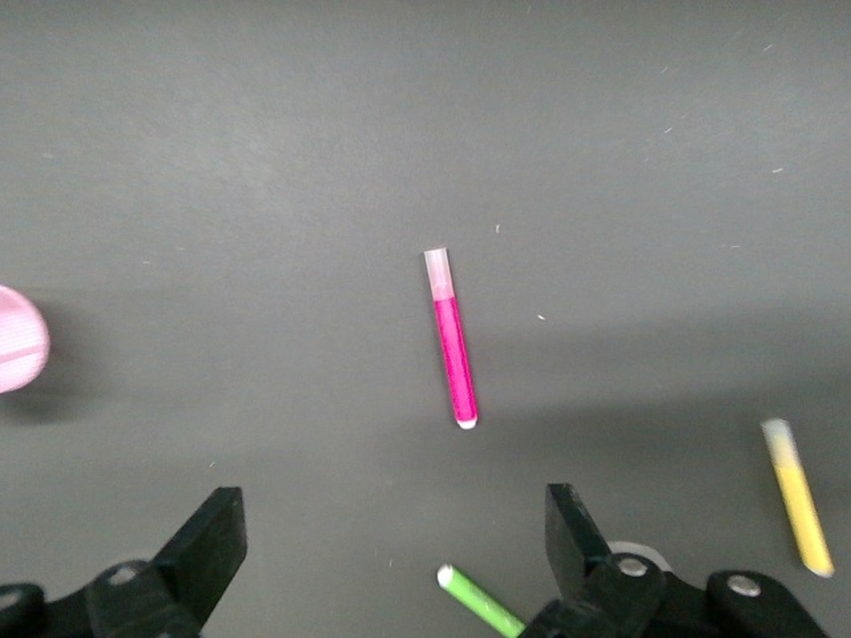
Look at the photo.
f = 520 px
What's the horizontal offset of the pink marker near 450,328 from the tool tip in this view? Reply in plain English.
Answer:
Around 2.5 cm right.
What forward advance puts the fingertips level with the pink cup? Reply in plain English.
Answer:
19.8 cm along the approach axis.
For the hand to aim right at the pink marker near 450,328, up or down according to its camera? Reply in plain English.
Answer:
Shift up, then it points at the pink marker near 450,328.
Tell me if the pink cup is further right than the fingers. Return a boolean.
Answer:
False
The pink marker near 450,328: still ahead of the fingertips after they advance 40 cm in the direction they face? Return a boolean.
Answer:
False
